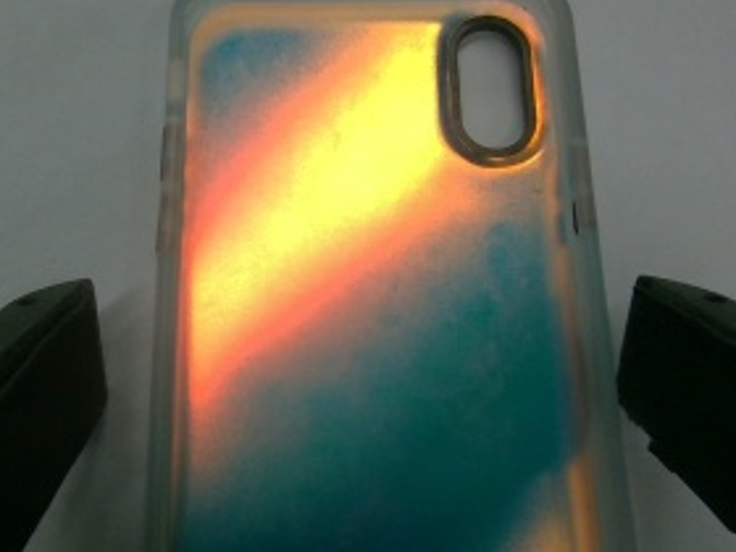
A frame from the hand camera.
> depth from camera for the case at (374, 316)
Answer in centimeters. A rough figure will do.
11 cm
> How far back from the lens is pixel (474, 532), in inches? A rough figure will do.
4 in
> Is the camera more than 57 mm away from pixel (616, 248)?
yes
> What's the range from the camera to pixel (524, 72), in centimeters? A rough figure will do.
13 cm
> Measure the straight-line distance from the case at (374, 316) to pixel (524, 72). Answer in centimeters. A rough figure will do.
6 cm
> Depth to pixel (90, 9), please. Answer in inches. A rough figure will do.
4 in
